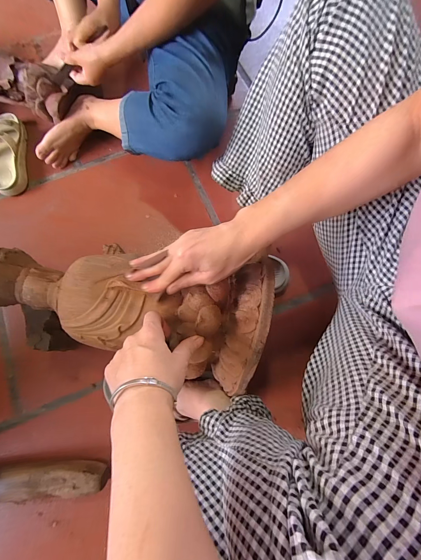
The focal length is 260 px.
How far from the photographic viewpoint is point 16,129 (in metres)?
0.627

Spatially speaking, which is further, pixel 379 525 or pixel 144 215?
pixel 144 215

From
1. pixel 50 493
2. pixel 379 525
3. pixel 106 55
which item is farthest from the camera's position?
pixel 106 55

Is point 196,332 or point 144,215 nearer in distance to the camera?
point 196,332

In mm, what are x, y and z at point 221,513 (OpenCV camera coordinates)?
(8, 197, 224)

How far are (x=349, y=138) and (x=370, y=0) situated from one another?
159 mm

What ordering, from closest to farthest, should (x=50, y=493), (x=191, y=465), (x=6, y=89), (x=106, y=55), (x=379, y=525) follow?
(x=379, y=525) < (x=191, y=465) < (x=50, y=493) < (x=106, y=55) < (x=6, y=89)

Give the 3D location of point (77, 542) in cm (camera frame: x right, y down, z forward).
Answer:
(-23.3, 45.7, 45.2)

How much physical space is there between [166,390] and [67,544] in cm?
47.8

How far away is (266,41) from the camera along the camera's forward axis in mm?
782

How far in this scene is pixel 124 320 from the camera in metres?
0.349

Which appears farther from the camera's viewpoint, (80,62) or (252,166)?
(80,62)

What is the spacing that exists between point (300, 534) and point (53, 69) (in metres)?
0.919

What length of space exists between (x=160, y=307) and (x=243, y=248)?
13.6cm

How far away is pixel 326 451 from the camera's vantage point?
0.192 m

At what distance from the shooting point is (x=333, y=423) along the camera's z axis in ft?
0.716

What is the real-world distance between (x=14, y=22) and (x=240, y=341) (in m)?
1.252

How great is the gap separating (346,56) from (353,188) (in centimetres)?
16.3

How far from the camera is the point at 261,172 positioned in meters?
0.425

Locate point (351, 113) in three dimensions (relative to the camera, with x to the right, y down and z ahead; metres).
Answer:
(0.172, -0.206, 0.331)

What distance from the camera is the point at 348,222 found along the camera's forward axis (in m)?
0.384

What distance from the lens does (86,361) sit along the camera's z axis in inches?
20.68

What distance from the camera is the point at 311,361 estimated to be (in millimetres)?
357
